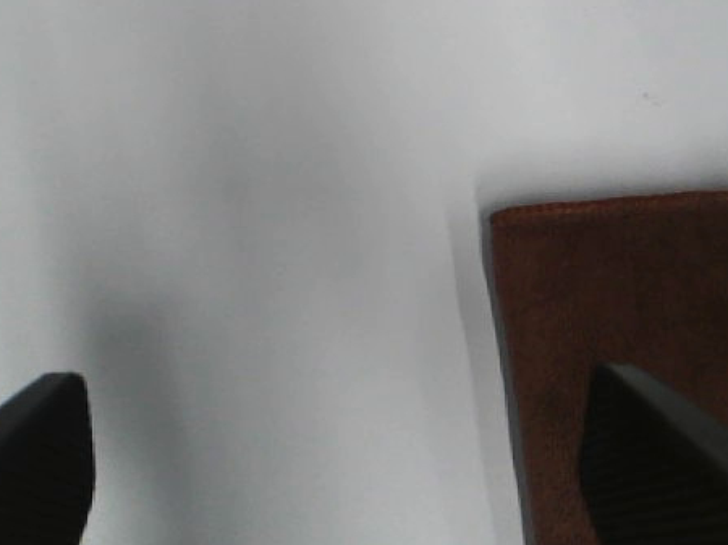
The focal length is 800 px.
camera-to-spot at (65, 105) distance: 10 in
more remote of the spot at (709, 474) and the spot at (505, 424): The spot at (505, 424)
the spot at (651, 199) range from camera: 11 in
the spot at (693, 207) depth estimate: 11 in
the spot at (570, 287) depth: 10 in
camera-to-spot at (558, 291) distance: 10 in
